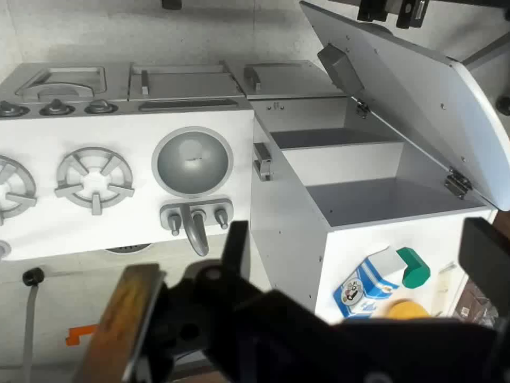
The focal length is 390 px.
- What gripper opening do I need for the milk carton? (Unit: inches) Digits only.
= 2.2
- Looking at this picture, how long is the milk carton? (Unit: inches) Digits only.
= 5.0
